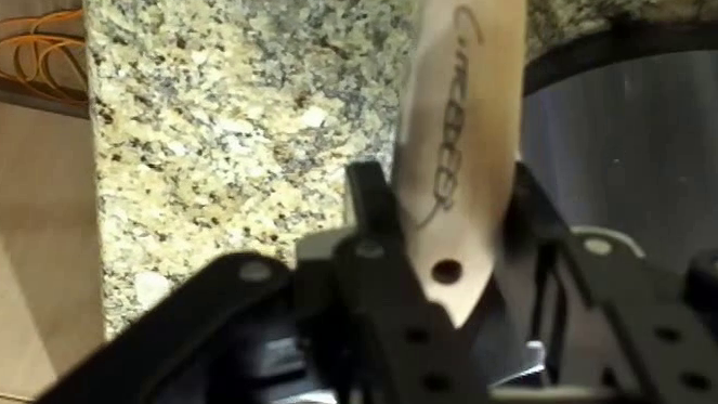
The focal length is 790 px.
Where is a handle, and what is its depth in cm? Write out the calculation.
Location: (461, 102)
Edge pixels: (418, 29), (525, 42)
Apparent size = sqrt((525 - 418)**2 + (42 - 29)**2) = 108 px
True size ~ 2.0 cm
Distance from the camera = focal length * true size / apparent size = 790 * 2.0 / 108 = 14.6 cm
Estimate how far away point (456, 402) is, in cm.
8.5
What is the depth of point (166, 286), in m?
0.632
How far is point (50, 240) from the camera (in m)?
1.482
